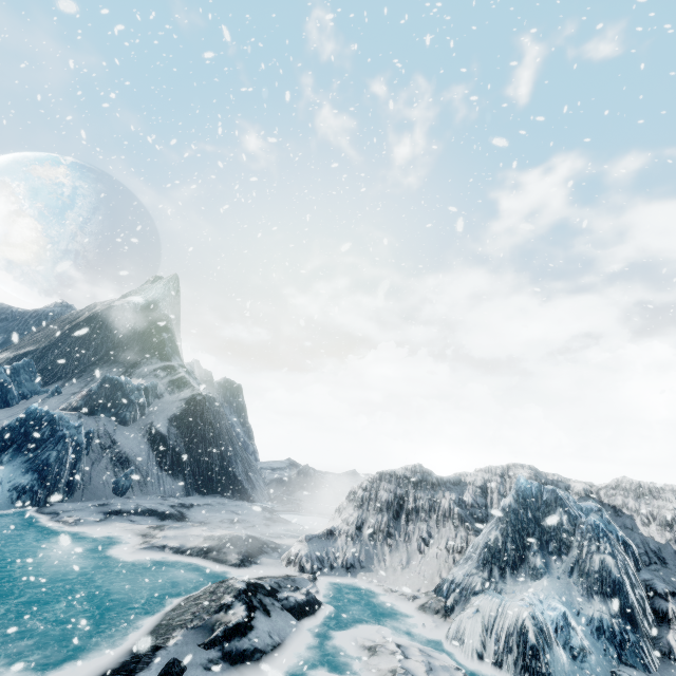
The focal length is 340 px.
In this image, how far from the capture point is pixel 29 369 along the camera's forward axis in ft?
128

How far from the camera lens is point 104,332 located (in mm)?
48125

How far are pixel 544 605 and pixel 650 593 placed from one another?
4.40m

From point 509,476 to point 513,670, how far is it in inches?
502

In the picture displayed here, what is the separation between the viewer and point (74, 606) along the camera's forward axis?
1024cm

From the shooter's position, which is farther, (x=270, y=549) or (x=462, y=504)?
(x=462, y=504)

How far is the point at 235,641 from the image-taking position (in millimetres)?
8477

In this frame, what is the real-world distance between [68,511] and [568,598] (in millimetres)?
25369

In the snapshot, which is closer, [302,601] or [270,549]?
[302,601]

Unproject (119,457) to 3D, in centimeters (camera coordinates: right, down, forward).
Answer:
(-1830, 1006, 2836)

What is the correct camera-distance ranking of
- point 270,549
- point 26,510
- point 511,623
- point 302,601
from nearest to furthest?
point 511,623 < point 302,601 < point 270,549 < point 26,510

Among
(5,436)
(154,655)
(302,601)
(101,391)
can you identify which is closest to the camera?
(154,655)

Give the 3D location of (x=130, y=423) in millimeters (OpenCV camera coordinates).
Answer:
(-20130, 8247, 32781)

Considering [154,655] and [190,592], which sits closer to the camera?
[154,655]

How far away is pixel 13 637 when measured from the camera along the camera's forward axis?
8.45 metres

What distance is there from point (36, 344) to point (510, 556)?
180ft

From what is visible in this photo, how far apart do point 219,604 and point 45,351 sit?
4729cm

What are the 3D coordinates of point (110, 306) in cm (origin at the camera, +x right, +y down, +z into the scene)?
(-3470, -475, 5153)

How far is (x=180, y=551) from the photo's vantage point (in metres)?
15.5

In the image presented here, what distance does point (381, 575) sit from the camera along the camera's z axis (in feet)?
51.0

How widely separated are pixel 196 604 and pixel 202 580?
4.20 m

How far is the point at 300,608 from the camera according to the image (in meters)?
10.9

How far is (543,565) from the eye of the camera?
1335 cm
